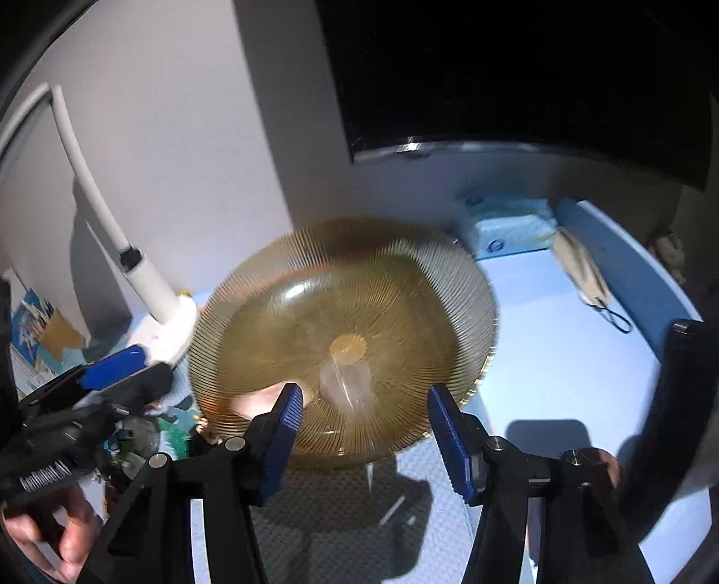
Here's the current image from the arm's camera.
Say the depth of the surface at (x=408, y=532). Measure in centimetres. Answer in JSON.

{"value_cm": 15.7}

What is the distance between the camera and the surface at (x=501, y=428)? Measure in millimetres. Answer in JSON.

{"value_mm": 203}

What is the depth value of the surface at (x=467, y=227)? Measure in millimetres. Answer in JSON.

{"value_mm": 352}

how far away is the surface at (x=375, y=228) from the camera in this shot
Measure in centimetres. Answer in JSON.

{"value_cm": 31.2}

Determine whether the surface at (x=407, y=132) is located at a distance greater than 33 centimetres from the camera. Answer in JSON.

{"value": false}

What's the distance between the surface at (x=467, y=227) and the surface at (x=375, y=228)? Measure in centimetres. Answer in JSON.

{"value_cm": 13.9}

